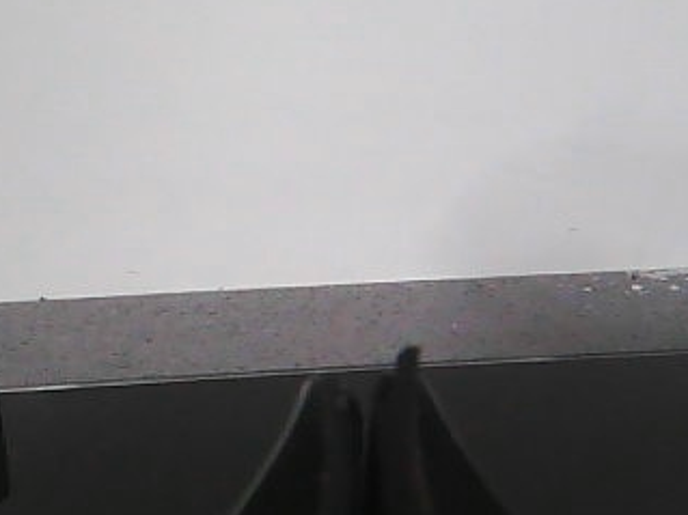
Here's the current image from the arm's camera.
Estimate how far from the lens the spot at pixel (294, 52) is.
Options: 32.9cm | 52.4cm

52.4cm

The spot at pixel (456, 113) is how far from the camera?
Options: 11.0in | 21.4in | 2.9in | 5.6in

21.4in

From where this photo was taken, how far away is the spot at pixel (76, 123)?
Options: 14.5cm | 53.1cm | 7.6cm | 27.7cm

53.1cm

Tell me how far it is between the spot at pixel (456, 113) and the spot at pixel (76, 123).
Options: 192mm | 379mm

192mm

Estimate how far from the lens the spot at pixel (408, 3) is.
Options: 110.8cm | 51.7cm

51.7cm

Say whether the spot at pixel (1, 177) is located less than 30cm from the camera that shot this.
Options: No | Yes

No

